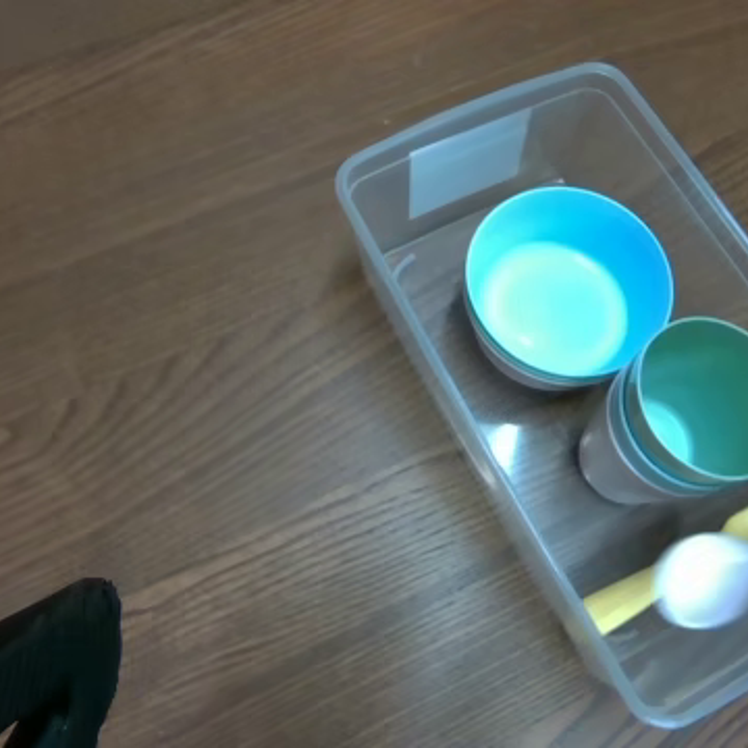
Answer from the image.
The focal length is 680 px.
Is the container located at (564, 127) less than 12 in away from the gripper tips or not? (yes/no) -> no
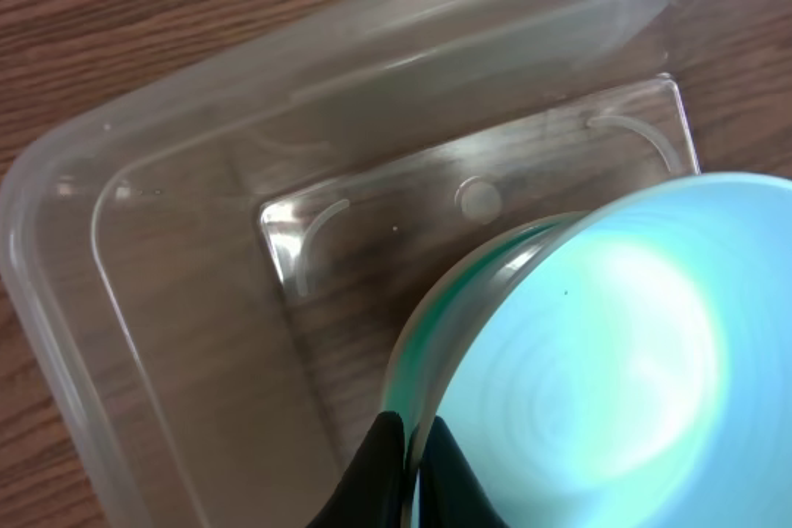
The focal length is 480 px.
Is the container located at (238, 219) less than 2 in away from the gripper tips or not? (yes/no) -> no
